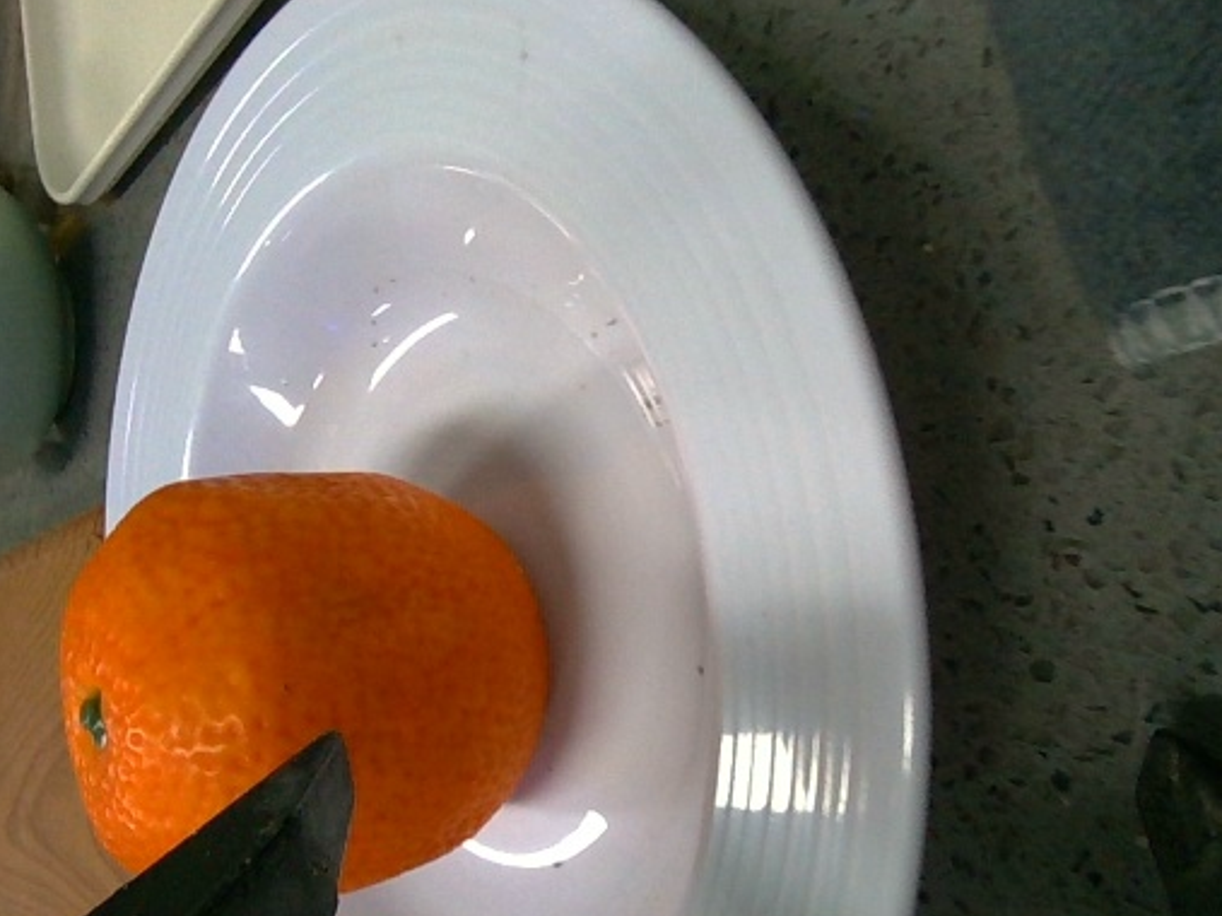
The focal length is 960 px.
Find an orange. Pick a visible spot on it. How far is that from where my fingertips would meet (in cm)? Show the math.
Where the fingertips would meet: at (722, 757), depth ≈ 10.0 cm
Orange: at (309, 673), depth ≈ 12.6 cm
Forward = object depth - fingertip depth = 12.6 - 10.0 = 2.6 cm
Right of the fingertips ≈ -5.2 cm
Down from the fingertips ≈ -0.5 cm
Total distance = √(forward² + right² + down²) = √(2.6² + (-5.2)² + (-0.5)²) = 5.8 cm
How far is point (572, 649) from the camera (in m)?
0.163
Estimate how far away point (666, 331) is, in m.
0.113
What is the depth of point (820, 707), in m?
0.101
